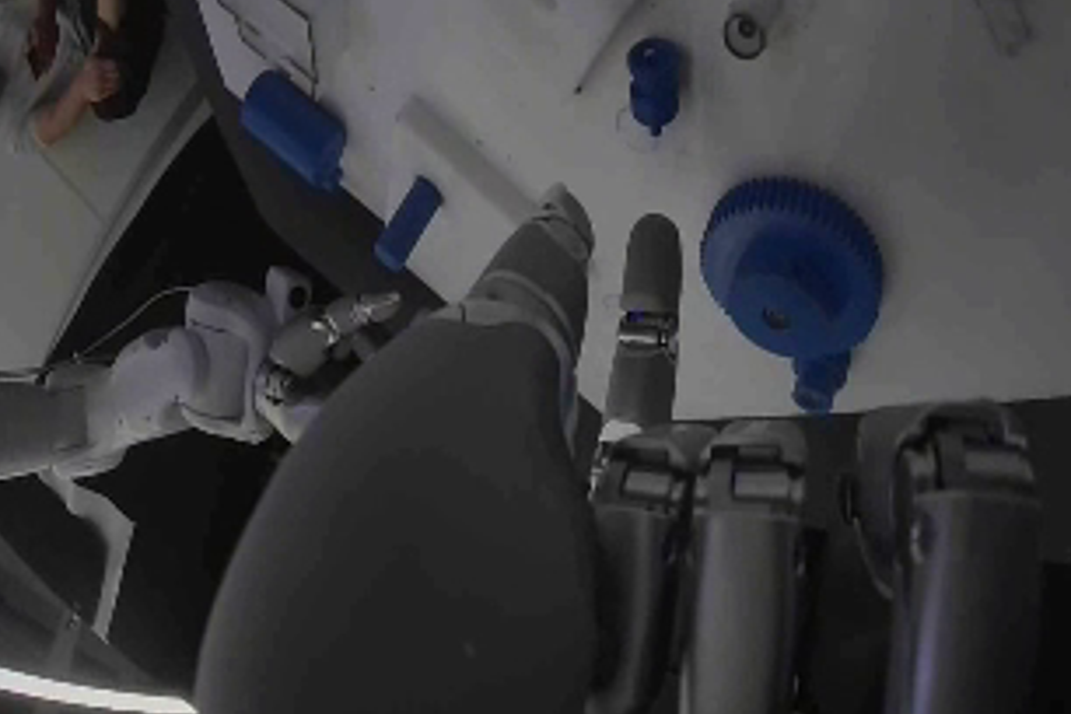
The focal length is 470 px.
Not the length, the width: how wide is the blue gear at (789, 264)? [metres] About 0.059 metres, judging by the image.
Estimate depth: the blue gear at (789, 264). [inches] 4.9 inches, roughly.
